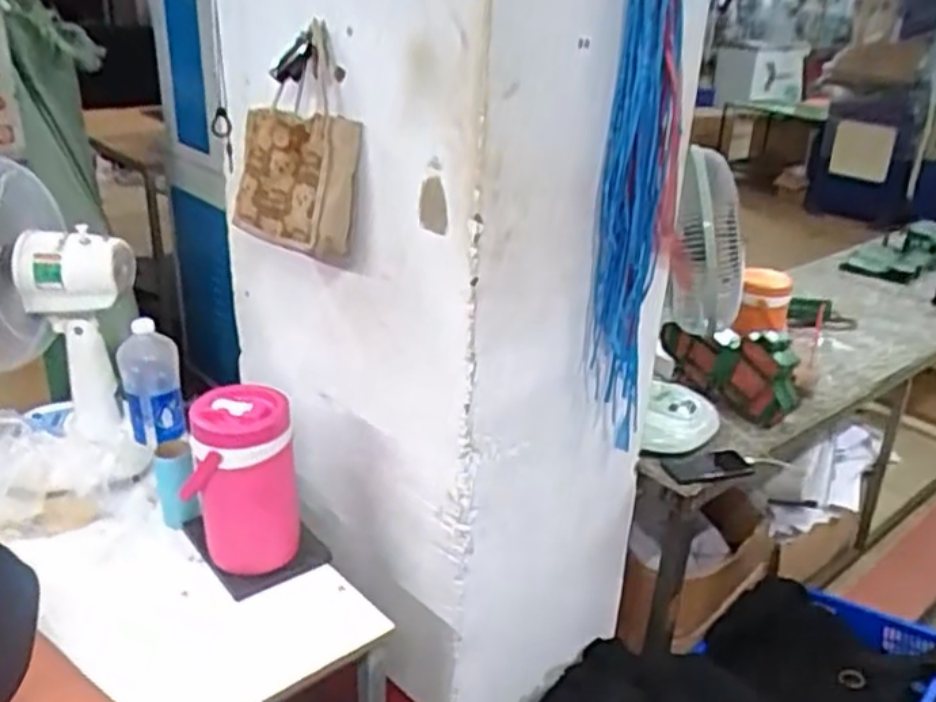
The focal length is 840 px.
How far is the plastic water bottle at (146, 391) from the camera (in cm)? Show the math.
Opposite edges: (138, 318), (166, 442)
Physical size ≈ 19.8 cm
Size in the image = √((166 - 138)² + (442 - 318)²) = 127 px
Depth = focal length × physical size / size in the image = 840 × 19.8 / 127 = 131.0 cm
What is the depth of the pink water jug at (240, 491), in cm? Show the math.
Opposite edges: (228, 384), (245, 575)
Physical size ≈ 27.7 cm
Size in the image = √((245 - 228)² + (575 - 384)²) = 192 px
Depth = focal length × physical size / size in the image = 840 × 27.7 / 192 = 121.2 cm
